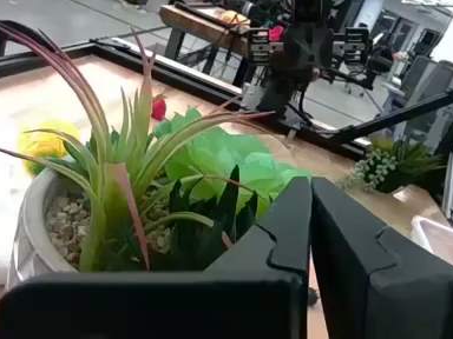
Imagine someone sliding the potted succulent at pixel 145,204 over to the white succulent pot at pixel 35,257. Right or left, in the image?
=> left
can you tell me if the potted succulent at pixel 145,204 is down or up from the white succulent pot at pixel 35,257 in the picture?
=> up
